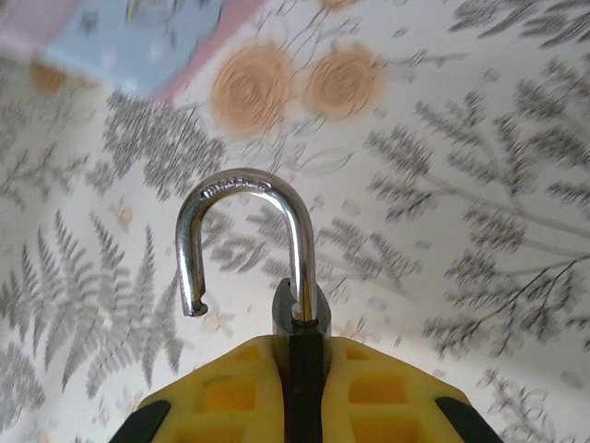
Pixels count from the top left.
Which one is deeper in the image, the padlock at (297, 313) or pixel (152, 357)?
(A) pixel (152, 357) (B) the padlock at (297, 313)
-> A
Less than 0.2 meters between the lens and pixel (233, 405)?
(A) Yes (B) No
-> A
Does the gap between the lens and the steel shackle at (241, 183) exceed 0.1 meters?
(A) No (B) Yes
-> A
